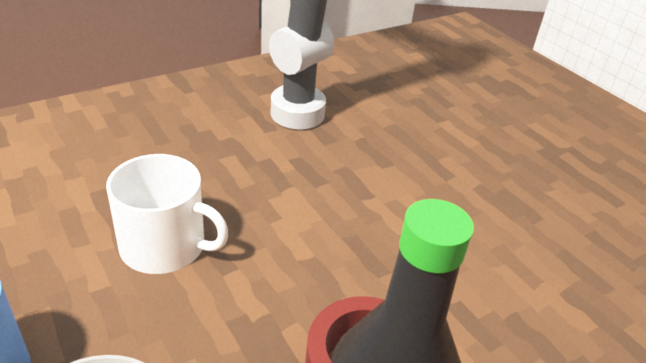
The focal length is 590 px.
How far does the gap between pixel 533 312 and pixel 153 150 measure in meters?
0.50

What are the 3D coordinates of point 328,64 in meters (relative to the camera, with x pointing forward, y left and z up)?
(1.005, -0.009, 0.198)

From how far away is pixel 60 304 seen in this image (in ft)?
1.90

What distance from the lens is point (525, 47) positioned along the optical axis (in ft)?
3.67

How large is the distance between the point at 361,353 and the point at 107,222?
0.45m

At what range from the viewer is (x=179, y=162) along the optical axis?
0.63 m

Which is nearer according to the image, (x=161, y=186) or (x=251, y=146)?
(x=161, y=186)

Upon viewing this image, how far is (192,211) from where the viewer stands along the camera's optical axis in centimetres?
59.4

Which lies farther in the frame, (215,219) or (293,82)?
(293,82)

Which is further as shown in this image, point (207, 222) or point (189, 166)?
point (207, 222)

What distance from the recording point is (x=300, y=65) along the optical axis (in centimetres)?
77.2

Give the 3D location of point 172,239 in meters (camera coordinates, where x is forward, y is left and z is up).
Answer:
(0.594, 0.150, -0.058)

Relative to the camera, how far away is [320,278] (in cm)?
63.0

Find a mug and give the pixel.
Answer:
(164, 227)

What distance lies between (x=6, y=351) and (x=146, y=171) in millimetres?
229

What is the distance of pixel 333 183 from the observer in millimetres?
757

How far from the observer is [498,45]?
3.668 ft

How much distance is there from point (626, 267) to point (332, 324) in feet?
1.22
